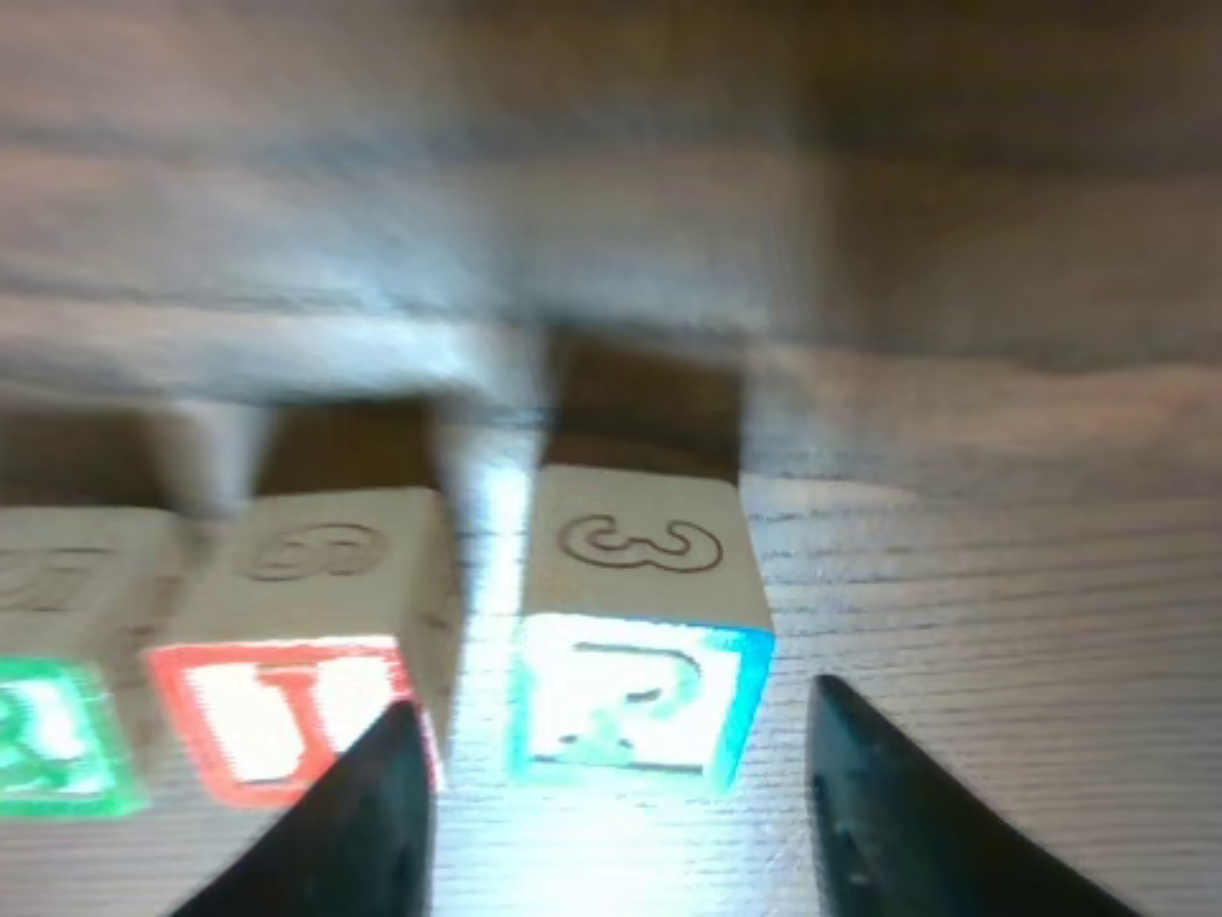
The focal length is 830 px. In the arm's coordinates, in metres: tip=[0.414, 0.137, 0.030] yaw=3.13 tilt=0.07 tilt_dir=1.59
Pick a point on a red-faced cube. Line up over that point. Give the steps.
Red-faced cube: at (316, 622)
Spot straight below the gripper: (593, 713)
Offset right in the image ~ -0.032 m
Offset up in the image ~ 0.013 m
Image right, in the arm's axes = (cos(yaw), sin(yaw)) = (cos(3.13), sin(3.13)) = (-1.000, 0.012)
Image up, in the arm's axes = (-sin(yaw), cos(yaw)) = (-0.012, -1.000)
Move = offset right * image right + offset up * image up = -0.032 * (-1.000, 0.012) + 0.013 * (-0.012, -1.000) = (0.032, -0.013) m
Target = tip + move = (0.414, 0.137) + (0.032, -0.013) = (0.446, 0.124) m
Distance to move = sqrt(0.032**2 + (-0.013)**2) = 0.035 m
Already lined up (within 0.02 m)? 0.035 >= 0.02, so no
